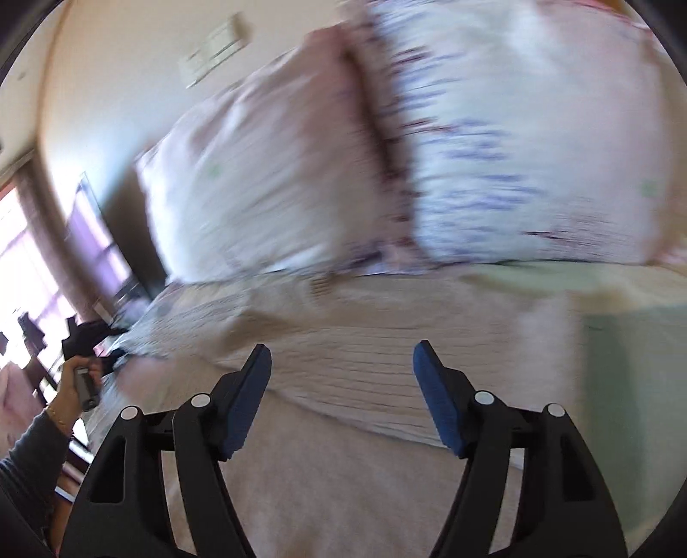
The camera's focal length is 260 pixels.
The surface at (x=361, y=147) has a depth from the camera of 33.4 cm.
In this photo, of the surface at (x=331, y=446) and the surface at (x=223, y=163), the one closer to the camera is the surface at (x=331, y=446).
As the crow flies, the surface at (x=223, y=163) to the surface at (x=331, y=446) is 42.1 cm.
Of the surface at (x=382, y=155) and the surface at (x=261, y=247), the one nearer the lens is the surface at (x=382, y=155).
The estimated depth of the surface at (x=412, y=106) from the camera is 28.1 cm.
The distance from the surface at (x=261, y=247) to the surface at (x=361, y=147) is 24.0 cm.
